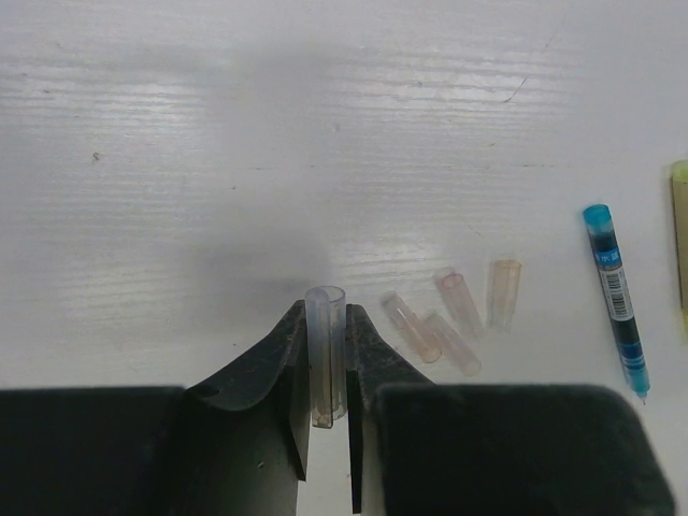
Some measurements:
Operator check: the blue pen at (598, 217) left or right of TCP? Right
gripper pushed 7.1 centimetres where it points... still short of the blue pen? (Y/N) N
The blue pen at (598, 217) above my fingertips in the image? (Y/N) Y
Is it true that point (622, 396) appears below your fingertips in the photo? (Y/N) Y
